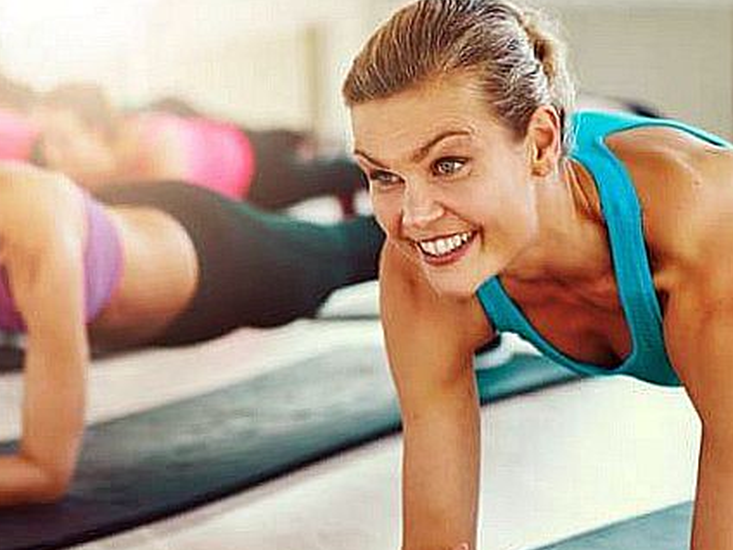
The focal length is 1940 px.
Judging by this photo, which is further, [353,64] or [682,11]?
[682,11]

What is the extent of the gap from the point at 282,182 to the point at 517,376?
4.93 feet

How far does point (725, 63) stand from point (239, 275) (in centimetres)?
265

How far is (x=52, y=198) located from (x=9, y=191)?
2.6 inches

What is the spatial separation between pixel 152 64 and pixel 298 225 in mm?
2815

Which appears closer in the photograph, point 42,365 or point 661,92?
point 42,365

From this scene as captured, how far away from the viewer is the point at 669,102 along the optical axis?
557 centimetres

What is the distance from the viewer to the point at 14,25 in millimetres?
6101

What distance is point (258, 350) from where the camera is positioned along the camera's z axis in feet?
14.6

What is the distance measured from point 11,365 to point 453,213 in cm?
257

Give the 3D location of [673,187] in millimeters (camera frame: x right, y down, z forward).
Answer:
(283, -81, 1816)

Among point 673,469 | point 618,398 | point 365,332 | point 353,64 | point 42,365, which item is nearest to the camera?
point 353,64

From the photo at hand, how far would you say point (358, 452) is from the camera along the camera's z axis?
324cm

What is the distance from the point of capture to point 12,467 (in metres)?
2.66

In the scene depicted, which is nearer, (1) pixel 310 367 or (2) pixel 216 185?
(1) pixel 310 367

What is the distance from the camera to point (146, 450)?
3155 mm

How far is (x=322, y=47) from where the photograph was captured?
5.65m

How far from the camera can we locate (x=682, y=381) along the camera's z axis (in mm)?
1896

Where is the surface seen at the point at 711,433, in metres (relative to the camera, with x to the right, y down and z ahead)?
(0.31, 0.14, 1.79)

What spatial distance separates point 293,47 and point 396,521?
3144 mm

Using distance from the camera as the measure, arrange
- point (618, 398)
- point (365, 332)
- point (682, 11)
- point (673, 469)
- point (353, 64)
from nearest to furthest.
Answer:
point (353, 64), point (673, 469), point (618, 398), point (365, 332), point (682, 11)

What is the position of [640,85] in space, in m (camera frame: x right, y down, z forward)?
(0.78, -0.54, 5.62)

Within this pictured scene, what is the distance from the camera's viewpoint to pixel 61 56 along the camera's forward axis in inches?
238
